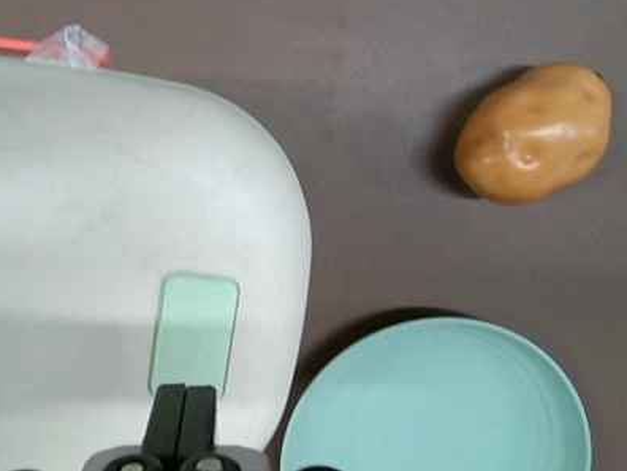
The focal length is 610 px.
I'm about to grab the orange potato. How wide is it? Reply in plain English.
The orange potato has a width of 8.8 cm.
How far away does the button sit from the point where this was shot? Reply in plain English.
The camera sees the button at a depth of 20.2 cm.
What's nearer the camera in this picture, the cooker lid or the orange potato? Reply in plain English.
Of the cooker lid and the orange potato, the lower depth value goes to the cooker lid.
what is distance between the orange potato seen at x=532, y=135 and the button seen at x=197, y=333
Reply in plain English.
The straight-line distance between the orange potato and the button is 22.6 cm.
